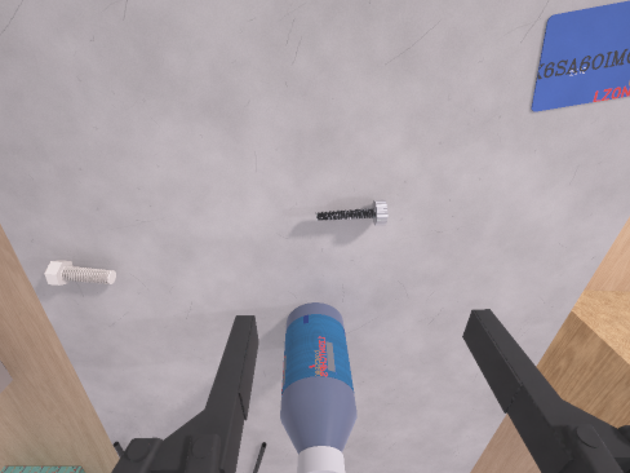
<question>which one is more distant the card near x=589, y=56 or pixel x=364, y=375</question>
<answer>pixel x=364, y=375</answer>
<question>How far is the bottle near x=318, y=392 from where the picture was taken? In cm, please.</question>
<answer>approximately 20.9 centimetres</answer>
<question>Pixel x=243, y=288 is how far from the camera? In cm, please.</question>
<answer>approximately 27.5 centimetres</answer>
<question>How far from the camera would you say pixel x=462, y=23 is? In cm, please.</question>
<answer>approximately 18.1 centimetres</answer>
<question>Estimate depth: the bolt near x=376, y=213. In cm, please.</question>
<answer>approximately 22.5 centimetres</answer>
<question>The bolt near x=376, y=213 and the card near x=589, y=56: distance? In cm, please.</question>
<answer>approximately 16.1 centimetres</answer>
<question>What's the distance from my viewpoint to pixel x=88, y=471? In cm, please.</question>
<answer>approximately 179.6 centimetres</answer>
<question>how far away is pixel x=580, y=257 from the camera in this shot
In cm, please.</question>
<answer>approximately 27.0 centimetres</answer>
